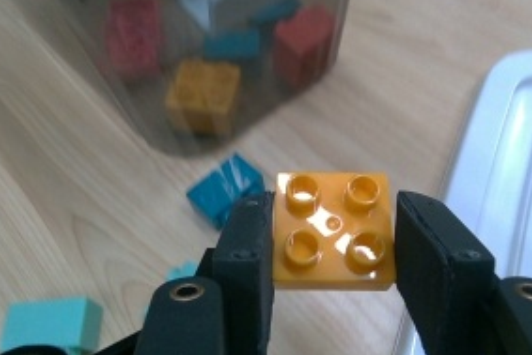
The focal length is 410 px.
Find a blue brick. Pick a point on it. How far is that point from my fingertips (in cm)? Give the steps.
Where the fingertips would meet: at (333, 224), depth ≈ 11.2 cm
Blue brick: at (232, 183), depth ≈ 18.9 cm
Ahead = object depth - fingertip depth = 18.9 - 11.2 = 7.7 cm
Right of the fingertips ≈ -4.1 cm
Down from the fingertips ≈ -1.5 cm
Straight-line distance = sqrt(ahead^2 + right^2 + down^2) = sqrt(7.7^2 + (-4.1)^2 + (-1.5)^2) = 8.9 cm
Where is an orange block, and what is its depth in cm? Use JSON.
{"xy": [331, 228], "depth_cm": 10.2}
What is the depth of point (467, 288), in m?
0.07
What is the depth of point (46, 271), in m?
0.18
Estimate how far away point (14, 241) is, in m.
0.19
